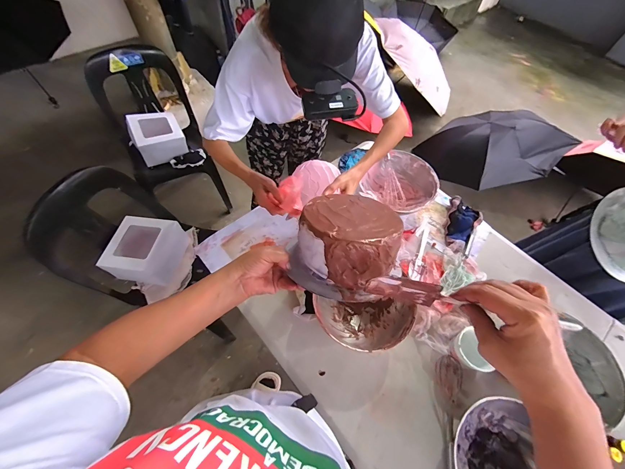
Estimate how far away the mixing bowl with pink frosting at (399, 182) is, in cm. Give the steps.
Endpoints: (372, 166), (434, 198)
True size: about 22.6 cm
Size in the image = sqrt((434 - 372)^2 + (198 - 166)^2) = 70 px
Focal length: about 270 px
Distance from the camera = focal length * true size / size in the image = 270 * 22.6 / 70 = 87.2 cm
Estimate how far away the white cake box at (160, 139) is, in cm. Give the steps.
Endpoints: (145, 113), (162, 164)
True size: about 27.6 cm
Size in the image = sqrt((162 - 145)^2 + (164 - 113)^2) = 54 px
Distance from the camera = focal length * true size / size in the image = 270 * 27.6 / 54 = 138.0 cm
